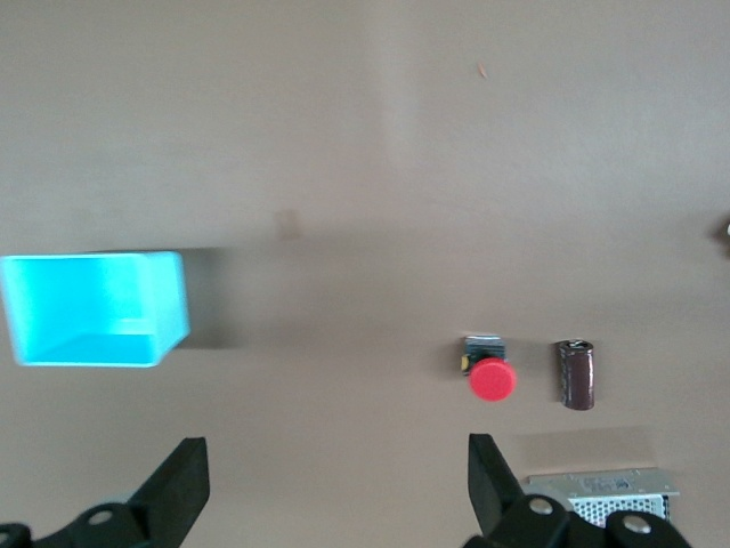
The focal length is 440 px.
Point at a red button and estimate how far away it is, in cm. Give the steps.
Pixel: (493, 377)
Endpoints: (476, 395), (508, 363)
Apparent span = √((508 - 476)² + (395 - 363)²) = 45 px
Real span ≈ 3.8 cm
Distance = focal length × real span / apparent span = 440 × 3.8 / 45 = 37.2 cm
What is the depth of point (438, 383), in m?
0.458
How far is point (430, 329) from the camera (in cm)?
44.8
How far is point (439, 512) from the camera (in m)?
0.486
